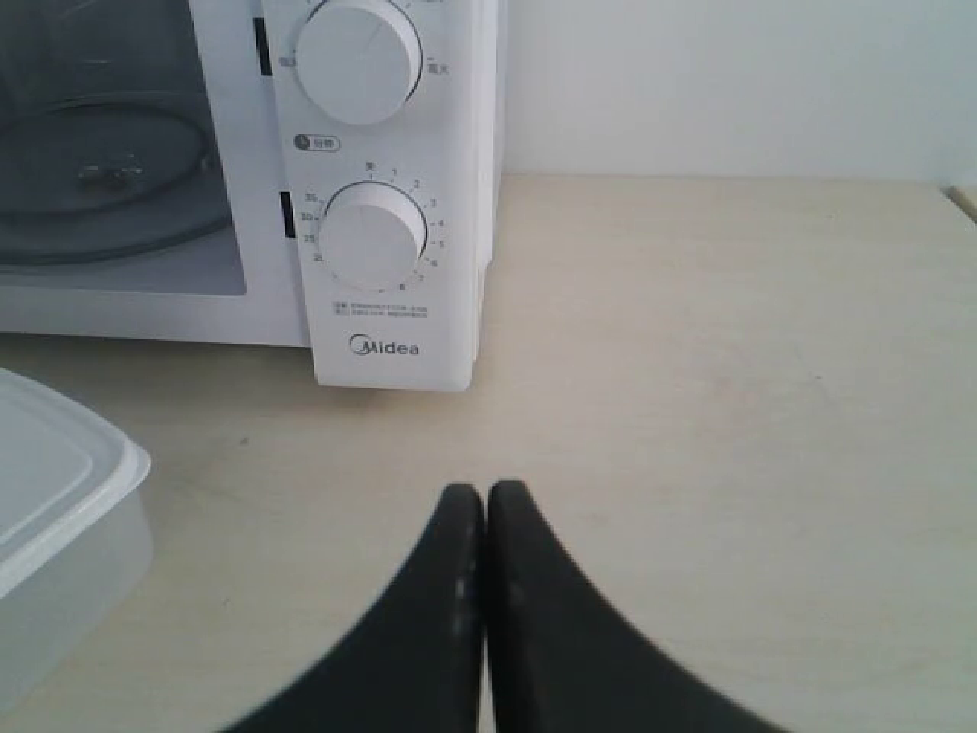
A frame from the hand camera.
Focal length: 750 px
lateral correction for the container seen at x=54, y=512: left
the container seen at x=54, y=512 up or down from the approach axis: down
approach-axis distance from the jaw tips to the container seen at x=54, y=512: 0.132 m
